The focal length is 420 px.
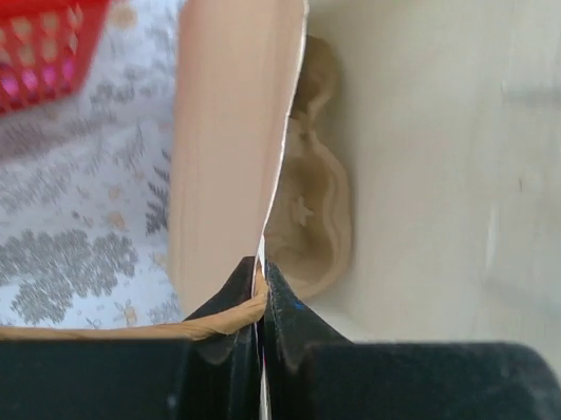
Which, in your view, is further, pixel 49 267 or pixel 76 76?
pixel 49 267

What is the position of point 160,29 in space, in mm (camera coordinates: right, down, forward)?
(-131, -197, 448)

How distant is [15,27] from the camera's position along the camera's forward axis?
226mm

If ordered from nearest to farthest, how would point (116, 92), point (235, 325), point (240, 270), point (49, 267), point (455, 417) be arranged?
point (455, 417)
point (235, 325)
point (240, 270)
point (49, 267)
point (116, 92)

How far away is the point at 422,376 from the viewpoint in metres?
0.03

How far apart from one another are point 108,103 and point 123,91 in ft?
0.07

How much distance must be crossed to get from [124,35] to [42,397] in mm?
471

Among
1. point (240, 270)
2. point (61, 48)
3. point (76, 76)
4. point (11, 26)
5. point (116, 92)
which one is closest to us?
point (240, 270)

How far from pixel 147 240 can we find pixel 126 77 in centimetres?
17.1

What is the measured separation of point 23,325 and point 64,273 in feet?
0.19

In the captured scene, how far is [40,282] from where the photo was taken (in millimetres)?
378

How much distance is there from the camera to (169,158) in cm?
43.9

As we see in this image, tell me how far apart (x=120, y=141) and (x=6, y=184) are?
11.2 cm

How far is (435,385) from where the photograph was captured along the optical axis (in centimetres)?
3.2

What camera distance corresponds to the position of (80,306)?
0.39 meters

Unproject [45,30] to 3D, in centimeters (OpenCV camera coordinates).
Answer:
(-14.2, -10.9, 24.5)

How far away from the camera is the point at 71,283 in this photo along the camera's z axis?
15.30 inches

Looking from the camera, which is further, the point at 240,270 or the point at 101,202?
the point at 101,202

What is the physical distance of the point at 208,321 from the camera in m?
0.09

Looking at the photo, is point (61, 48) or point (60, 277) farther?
point (60, 277)

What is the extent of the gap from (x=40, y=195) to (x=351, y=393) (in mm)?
425

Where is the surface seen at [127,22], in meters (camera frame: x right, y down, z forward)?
(-0.162, -0.198, 0.433)

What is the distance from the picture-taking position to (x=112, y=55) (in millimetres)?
424
